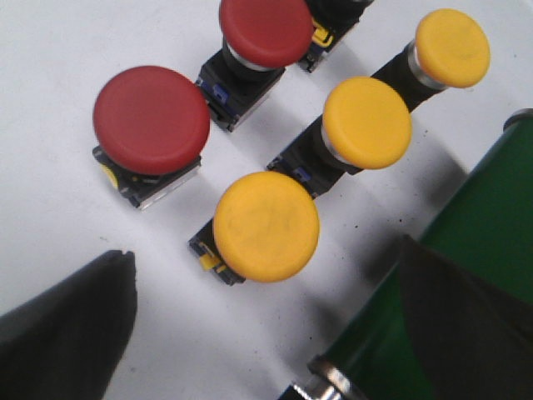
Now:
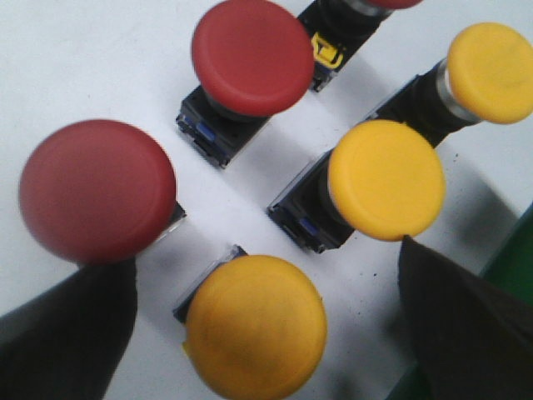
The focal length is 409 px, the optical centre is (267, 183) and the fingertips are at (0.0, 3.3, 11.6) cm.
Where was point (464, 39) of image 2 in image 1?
[428, 21]
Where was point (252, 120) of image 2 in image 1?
[261, 79]
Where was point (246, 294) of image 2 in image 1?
[260, 196]
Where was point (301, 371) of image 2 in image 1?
[301, 256]
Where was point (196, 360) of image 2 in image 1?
[223, 241]
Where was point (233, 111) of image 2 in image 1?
[248, 65]
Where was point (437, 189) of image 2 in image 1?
[406, 130]
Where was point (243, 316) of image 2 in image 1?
[258, 212]
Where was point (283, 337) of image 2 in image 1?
[287, 230]
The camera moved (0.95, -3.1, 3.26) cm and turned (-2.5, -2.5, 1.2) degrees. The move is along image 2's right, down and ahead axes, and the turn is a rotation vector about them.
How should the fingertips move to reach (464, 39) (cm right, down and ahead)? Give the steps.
Match in image 1: (428, 21)
Lens distortion: small
Corrected for the turn = (428, 21) rotated by (2.5, 2.5, -1.2) degrees = (449, -7)
Disparity in y = -7 - 39 = -46 px
Pixels from centre = -7 - 183 = -190 px
Depth = (focal length * move down - pixels from centre * move ahead) / disparity = (409 * (-3.1) - (-190) * 3.26) / (-46) = (-1267.9 - (-619.4)) / (-46) = -648.5 / (-46) = 14.1 cm
Right of the camera: about 6.7 cm
Down from the camera: about -4.9 cm
Offset = (right, down, depth) - fingertips = (6.7, -4.9, 14.1) - (0.0, 3.3, 11.6) = (6.7, -8.2, 2.5) cm
Between the fingers? no
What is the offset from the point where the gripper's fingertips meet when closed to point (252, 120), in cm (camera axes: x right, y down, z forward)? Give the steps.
Match in image 1: (261, 79)
Lens distortion: small
Corrected for the turn = (261, 79) rotated by (2.5, 2.5, -1.2) degrees = (276, 60)
Disparity in y = 60 - 120 = -60 px
Pixels from centre = 60 - 183 = -123 px
Depth = (focal length * move down - pixels from centre * move ahead) / disparity = (409 * (-3.1) - (-123) * 3.26) / (-60) = (-1267.9 - (-400.98)) / (-60) = -866.92 / (-60) = 14.4 cm
Right of the camera = (x - centre x) * depth / focal length = (252 - 267) * 14.4 / 409 = -0.5 cm
Down from the camera = (y - centre y) * depth / focal length = (120 - 183) * 14.4 / 409 = -2.2 cm
Offset = (right, down, depth) - fingertips = (-0.5, -2.2, 14.4) - (0.0, 3.3, 11.6) = (-0.5, -5.5, 2.8) cm
Between the fingers? no
